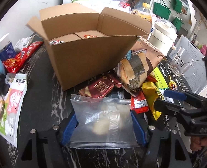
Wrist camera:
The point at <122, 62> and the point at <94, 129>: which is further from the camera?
the point at <122, 62>
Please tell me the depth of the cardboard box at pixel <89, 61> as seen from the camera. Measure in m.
approx. 0.121m
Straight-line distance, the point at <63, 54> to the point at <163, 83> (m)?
approx. 0.231m
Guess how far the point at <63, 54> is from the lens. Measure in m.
approx. 0.084m
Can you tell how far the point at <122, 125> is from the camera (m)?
approx. 0.102m
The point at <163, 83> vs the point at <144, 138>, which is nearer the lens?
the point at <144, 138>
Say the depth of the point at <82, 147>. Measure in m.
approx. 0.085m
